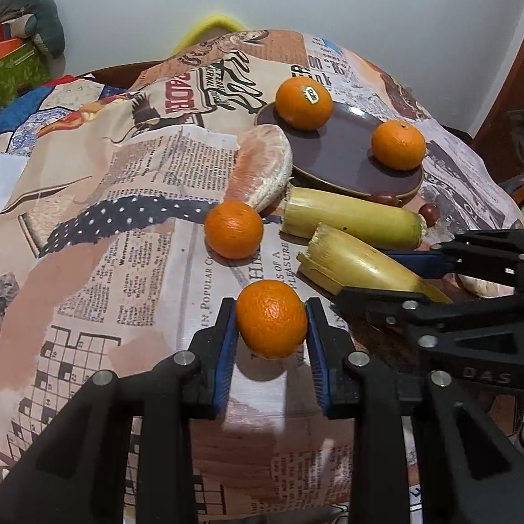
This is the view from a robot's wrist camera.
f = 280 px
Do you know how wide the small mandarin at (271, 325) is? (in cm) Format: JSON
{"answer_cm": 3}
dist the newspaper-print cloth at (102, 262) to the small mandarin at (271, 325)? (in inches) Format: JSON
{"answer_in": 5}
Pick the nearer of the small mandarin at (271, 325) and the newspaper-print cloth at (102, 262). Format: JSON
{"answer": "small mandarin"}
